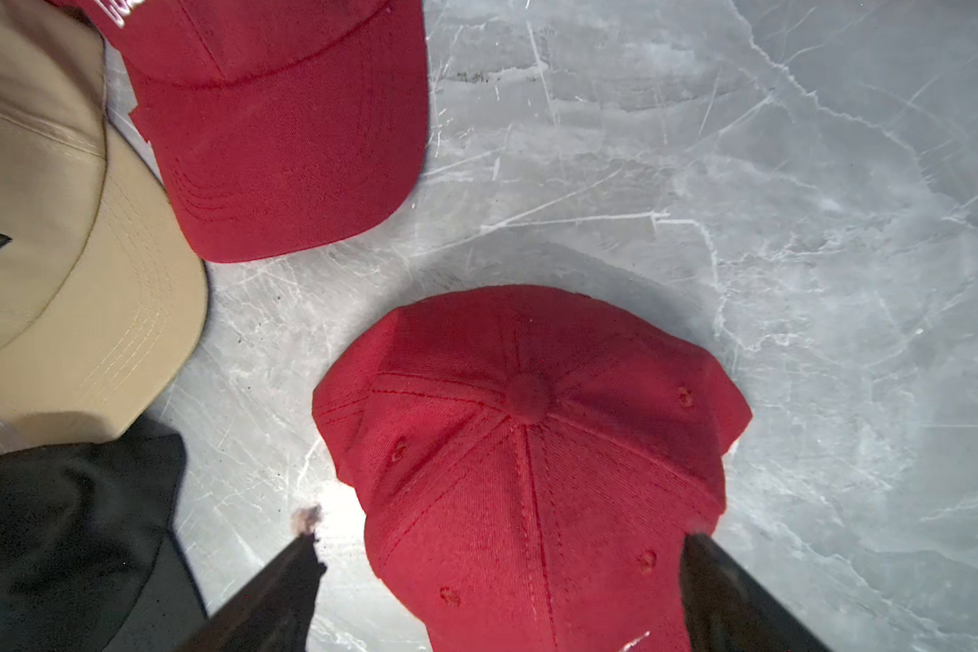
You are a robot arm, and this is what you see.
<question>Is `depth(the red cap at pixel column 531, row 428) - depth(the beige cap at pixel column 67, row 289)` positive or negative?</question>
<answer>negative</answer>
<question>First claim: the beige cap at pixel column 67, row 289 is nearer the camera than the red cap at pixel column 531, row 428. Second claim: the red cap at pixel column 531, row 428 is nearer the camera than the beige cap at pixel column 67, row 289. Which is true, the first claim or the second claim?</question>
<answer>the second claim</answer>
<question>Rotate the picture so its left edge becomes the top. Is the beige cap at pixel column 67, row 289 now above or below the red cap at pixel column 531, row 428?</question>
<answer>above</answer>
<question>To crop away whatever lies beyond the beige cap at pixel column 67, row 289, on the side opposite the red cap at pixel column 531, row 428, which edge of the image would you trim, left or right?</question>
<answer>left</answer>
